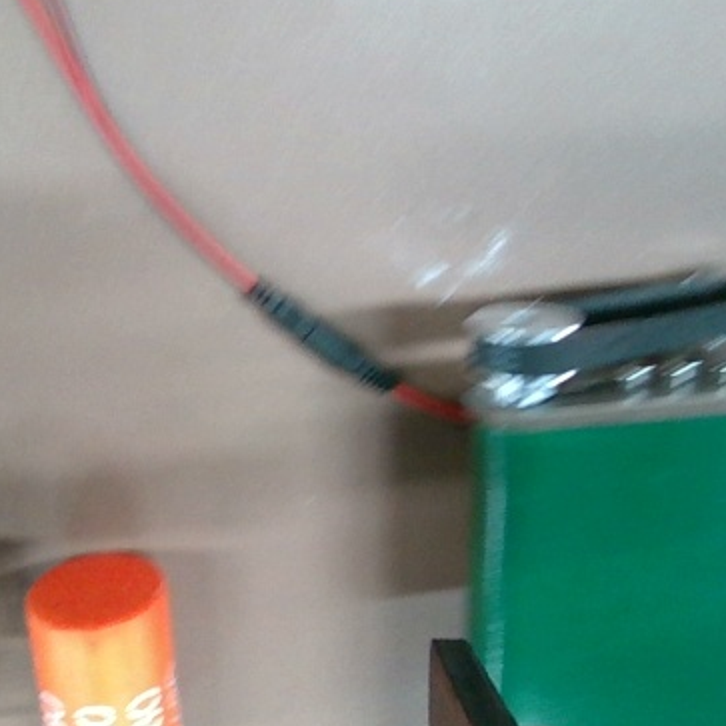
Relative to where the jaws point in the wrist view, the orange cylinder is 4.9 cm down.
To bring the tool in line with the orange cylinder, nudge it left.
Ignoring sideways offset, the orange cylinder is ahead of the fingertips along the approach axis by 8.0 cm.
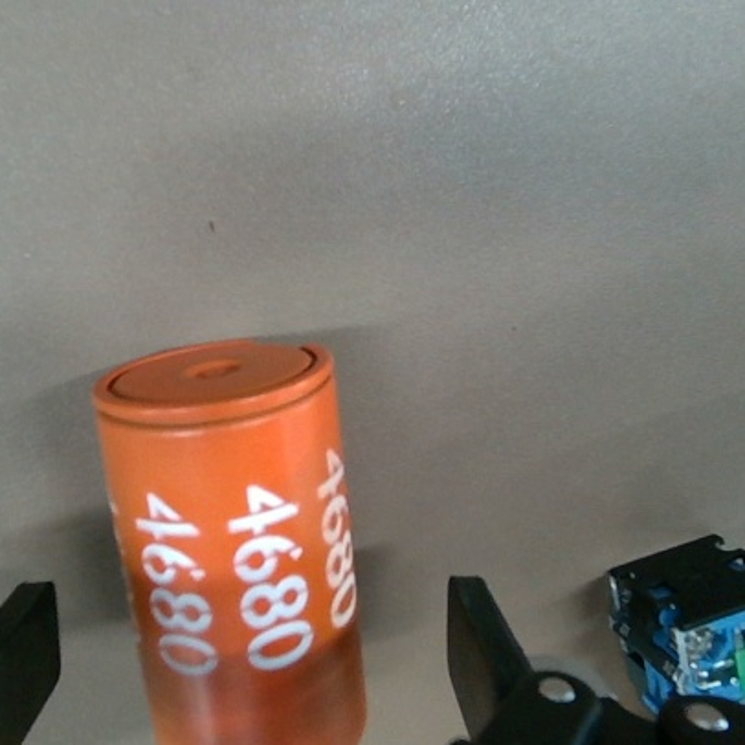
Relative to where the jaws point in the wrist view, the orange cylinder is 2.8 cm up.
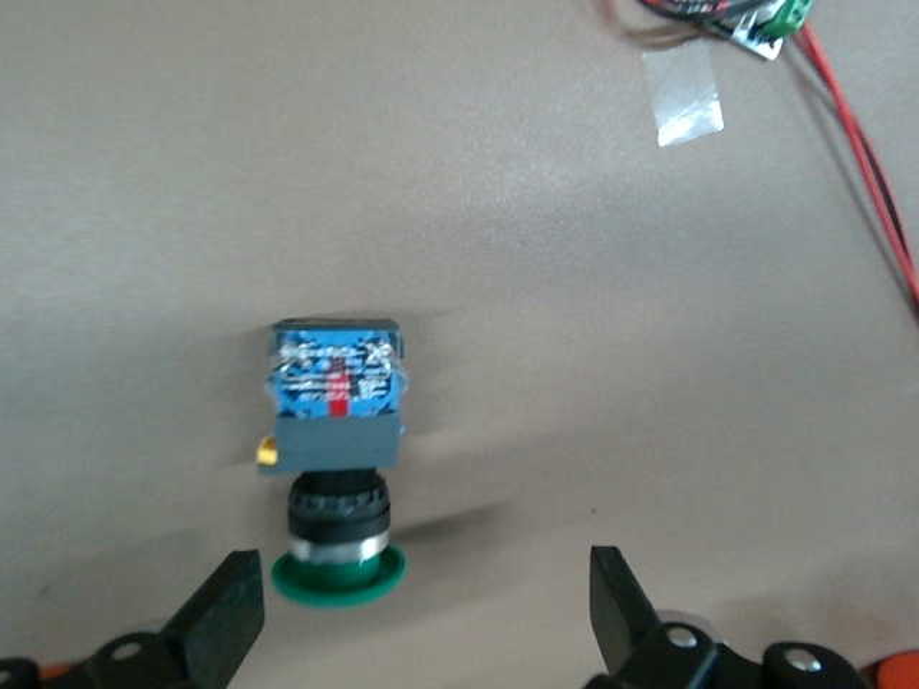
Relative to where the jaws point in the wrist view, the green-capped button seen at (336, 452) is 3.6 cm up.
